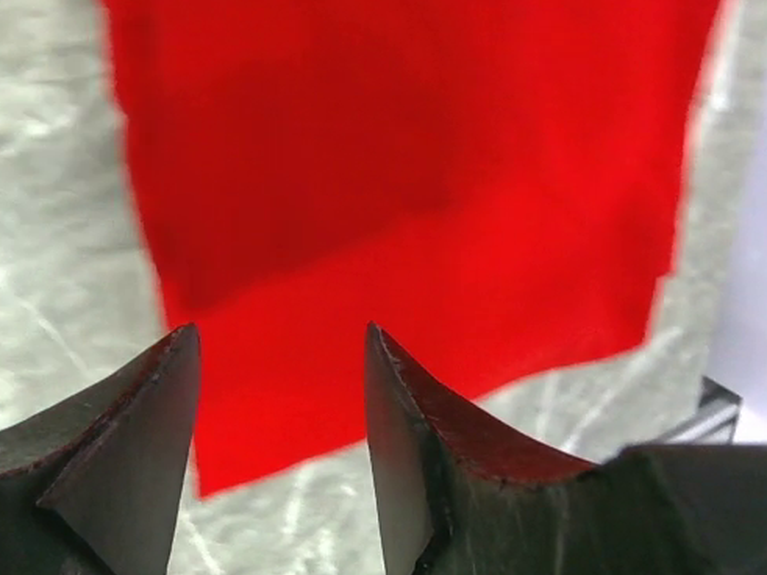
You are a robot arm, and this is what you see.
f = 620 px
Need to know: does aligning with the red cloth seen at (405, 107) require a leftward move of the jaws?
No.

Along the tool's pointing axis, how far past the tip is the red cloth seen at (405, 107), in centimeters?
8.3 cm.

